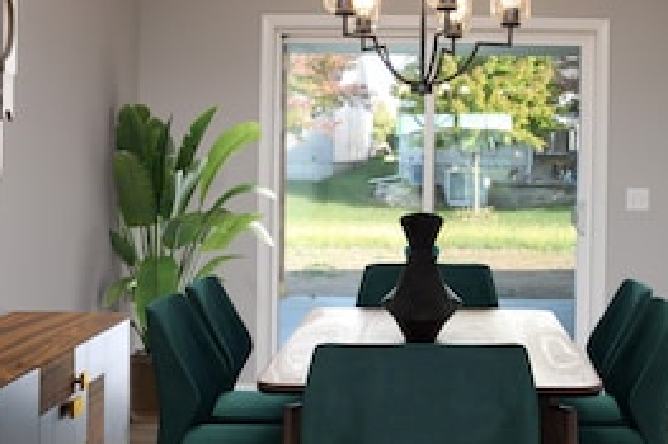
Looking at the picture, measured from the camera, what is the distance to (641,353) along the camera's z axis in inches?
128

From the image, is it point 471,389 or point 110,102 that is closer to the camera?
point 471,389

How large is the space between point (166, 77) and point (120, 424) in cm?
221

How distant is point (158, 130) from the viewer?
510 centimetres

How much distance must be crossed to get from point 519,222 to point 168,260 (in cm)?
187

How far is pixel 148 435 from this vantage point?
5022 millimetres

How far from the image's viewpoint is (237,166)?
18.3 ft

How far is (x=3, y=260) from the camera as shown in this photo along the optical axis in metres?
3.95

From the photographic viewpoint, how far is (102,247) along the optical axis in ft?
16.7

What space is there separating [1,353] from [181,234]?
73.2 inches

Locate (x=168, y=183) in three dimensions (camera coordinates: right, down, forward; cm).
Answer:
(-75, -18, 508)

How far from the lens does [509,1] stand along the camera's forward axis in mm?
3365

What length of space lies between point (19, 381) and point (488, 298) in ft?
6.37

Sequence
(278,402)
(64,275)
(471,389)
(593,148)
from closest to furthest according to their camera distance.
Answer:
1. (471,389)
2. (278,402)
3. (64,275)
4. (593,148)

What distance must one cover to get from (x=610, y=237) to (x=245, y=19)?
216 cm

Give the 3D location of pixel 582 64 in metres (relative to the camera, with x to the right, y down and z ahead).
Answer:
(1.28, -0.81, 5.47)

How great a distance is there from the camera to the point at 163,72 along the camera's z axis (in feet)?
18.3

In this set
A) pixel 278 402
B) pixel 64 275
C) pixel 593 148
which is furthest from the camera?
pixel 593 148

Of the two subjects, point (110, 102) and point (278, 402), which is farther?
point (110, 102)

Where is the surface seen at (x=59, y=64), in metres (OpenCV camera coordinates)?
(-1.11, -0.64, 4.50)

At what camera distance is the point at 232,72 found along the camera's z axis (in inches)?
218

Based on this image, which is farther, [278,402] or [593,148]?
[593,148]

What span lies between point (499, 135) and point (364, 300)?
173cm
